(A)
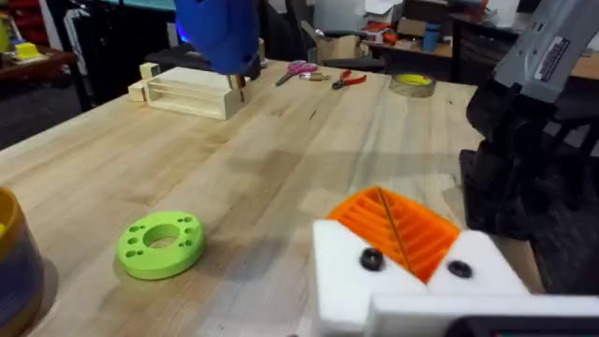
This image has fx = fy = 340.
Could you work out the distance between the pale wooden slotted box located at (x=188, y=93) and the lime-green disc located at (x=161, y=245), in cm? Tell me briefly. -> About 39.0 centimetres.
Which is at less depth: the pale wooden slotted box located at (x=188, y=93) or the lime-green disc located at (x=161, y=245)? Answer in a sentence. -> The lime-green disc is closer to the camera.
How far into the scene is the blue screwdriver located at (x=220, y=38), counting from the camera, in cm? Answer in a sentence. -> It's 19.5 centimetres away.
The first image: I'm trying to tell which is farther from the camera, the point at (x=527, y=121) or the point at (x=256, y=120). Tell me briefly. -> the point at (x=256, y=120)
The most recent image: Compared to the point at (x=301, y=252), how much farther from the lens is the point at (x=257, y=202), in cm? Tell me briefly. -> Just about 7.1 centimetres.
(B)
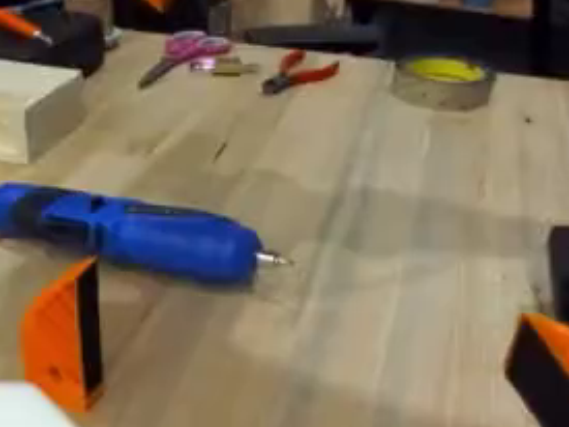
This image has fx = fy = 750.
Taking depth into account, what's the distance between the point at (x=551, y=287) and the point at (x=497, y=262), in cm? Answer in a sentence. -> It comes to 4.1 centimetres.
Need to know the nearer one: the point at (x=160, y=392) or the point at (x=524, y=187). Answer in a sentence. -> The nearer one is the point at (x=160, y=392).
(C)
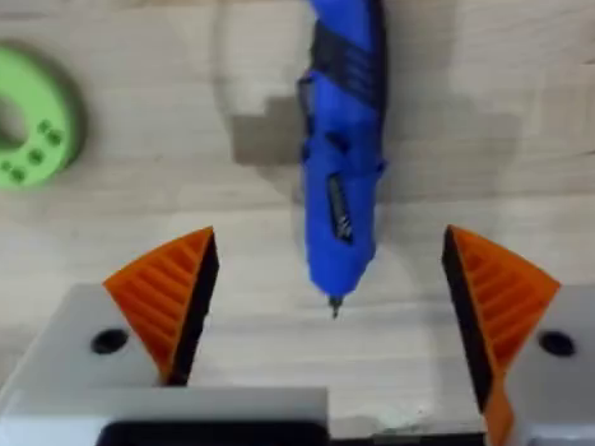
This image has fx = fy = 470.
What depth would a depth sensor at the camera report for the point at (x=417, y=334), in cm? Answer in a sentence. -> I'd say 38.8 centimetres.
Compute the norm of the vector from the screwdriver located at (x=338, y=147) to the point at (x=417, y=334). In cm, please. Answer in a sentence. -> It's about 19.3 centimetres.
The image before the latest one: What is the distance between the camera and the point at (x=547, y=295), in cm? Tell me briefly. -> 53.5 centimetres from the camera.
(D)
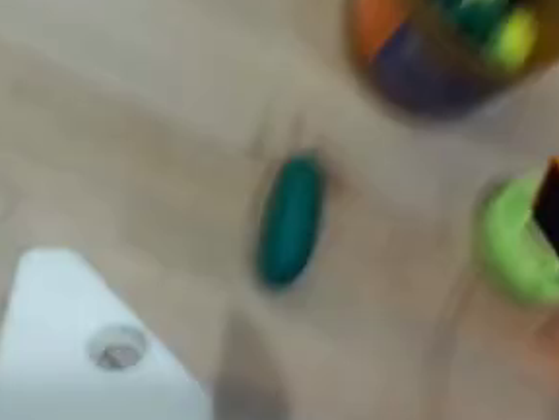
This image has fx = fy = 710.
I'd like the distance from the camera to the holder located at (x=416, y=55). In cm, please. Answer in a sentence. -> I'd say 54.9 centimetres.
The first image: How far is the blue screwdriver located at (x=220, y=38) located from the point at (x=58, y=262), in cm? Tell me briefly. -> Close to 31.3 centimetres.
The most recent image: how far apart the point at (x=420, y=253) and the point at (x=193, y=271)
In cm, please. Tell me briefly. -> About 18.8 centimetres.
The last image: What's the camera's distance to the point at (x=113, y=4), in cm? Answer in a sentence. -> The point at (x=113, y=4) sits about 53.3 centimetres away.
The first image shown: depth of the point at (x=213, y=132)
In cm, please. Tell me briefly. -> Somewhere near 61.5 centimetres.
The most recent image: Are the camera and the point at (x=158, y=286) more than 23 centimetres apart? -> yes
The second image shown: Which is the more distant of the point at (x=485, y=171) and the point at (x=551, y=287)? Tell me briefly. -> Looks like the point at (x=485, y=171).
